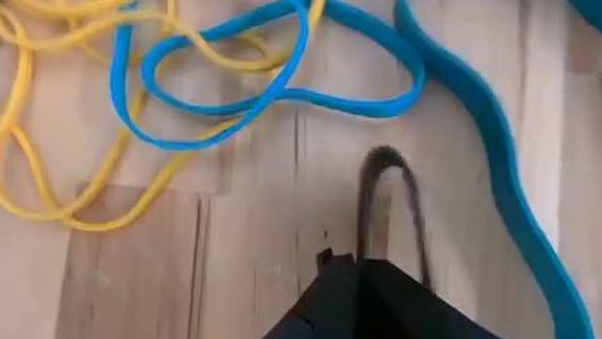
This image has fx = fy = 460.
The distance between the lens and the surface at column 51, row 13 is 138 mm.
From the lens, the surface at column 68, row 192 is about 131 mm away.
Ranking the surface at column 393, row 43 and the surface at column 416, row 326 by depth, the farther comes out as the surface at column 393, row 43.
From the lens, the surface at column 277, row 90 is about 118 mm away.
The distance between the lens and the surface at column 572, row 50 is 124 mm.
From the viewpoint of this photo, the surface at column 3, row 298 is 128 mm away.
